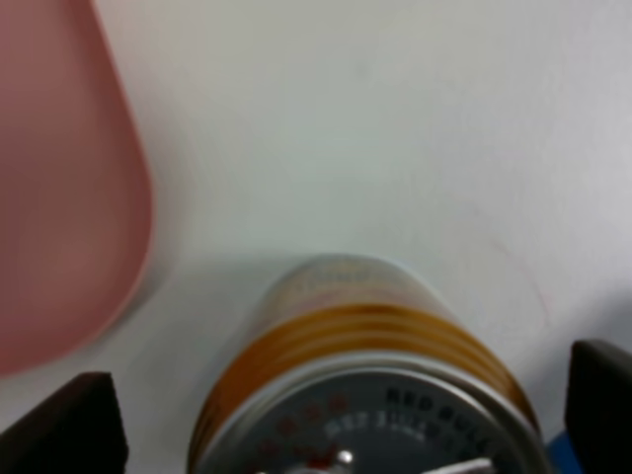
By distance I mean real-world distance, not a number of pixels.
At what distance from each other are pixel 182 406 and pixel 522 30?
137mm

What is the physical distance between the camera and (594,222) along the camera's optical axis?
16.8 centimetres

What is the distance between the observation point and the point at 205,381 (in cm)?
17.0

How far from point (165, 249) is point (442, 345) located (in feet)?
0.31

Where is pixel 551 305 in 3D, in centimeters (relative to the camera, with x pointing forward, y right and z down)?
(17.3, 6.7, 2.1)

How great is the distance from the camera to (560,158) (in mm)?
164

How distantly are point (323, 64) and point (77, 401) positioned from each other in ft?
0.33

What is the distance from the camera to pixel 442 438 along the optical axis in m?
0.09

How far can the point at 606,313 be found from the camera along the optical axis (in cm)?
17.3

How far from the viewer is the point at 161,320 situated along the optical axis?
16.6cm

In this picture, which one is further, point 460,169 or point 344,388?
point 460,169

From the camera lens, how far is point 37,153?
0.15 metres

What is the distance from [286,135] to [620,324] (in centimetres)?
10.9

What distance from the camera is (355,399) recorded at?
3.38 inches

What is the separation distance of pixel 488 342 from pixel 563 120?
6.5 cm

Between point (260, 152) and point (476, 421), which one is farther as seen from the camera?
point (260, 152)

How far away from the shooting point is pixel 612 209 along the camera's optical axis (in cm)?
16.8

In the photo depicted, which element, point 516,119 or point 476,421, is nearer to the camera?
point 476,421

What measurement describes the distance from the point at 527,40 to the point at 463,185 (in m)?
0.04

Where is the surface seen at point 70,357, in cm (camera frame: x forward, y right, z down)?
(16.6, -6.7, 3.4)

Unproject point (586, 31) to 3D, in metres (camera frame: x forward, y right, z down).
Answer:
(0.158, 0.070, -0.053)
